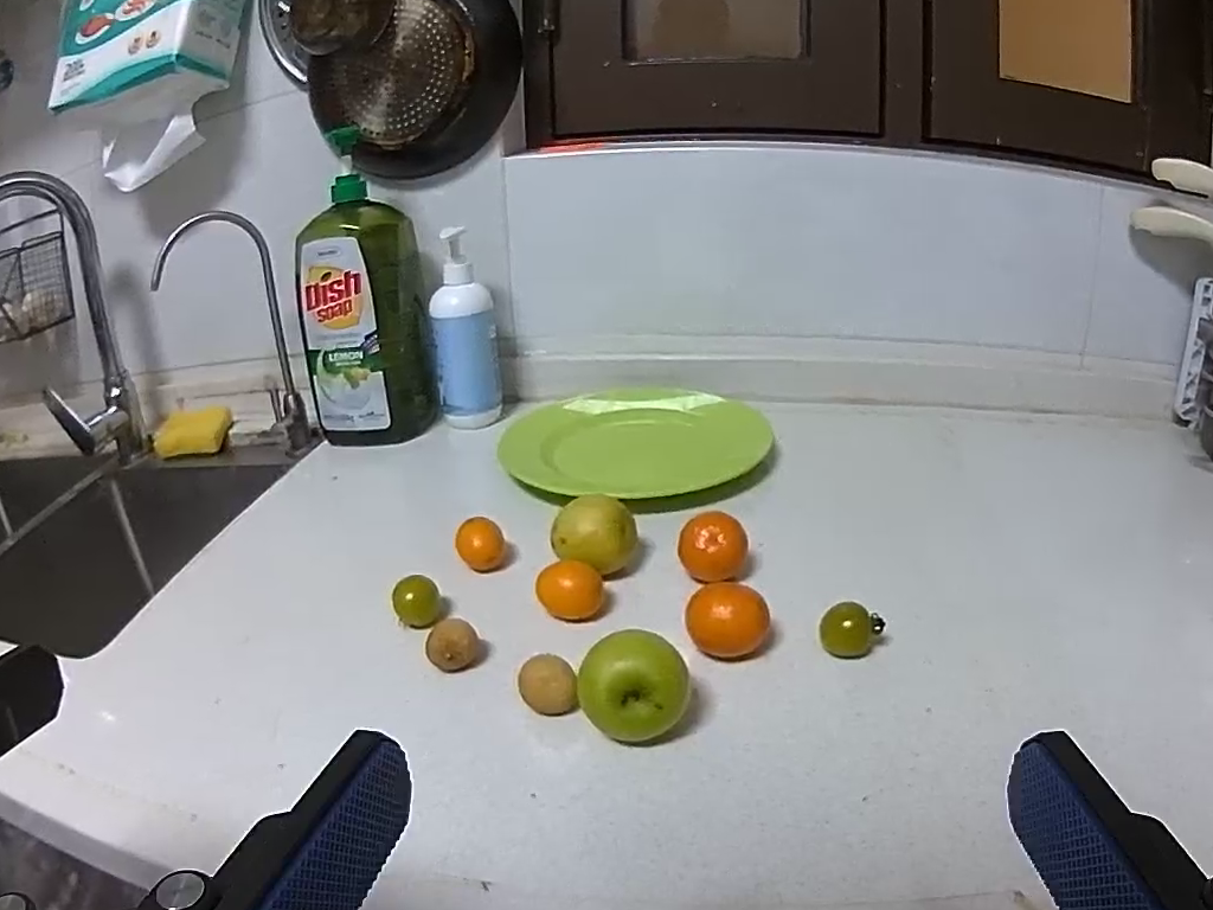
I need to know whether the green apple is narrow enough for fingers that open to 9 cm. Is it? (yes/no) Yes.
To get to the brown fruit seen at (550, 683), does the green plate seen at (637, 443) need to travel up or down in the frame? down
In camera-relative terms, what left/right, up/down and forward/back movement carries the yellow-green pear seen at (594, 532) to the position of the brown fruit seen at (550, 683)? In centimeters, please. Roughly is fine. Use signs: + is right and up and forward. (-1, -7, -9)
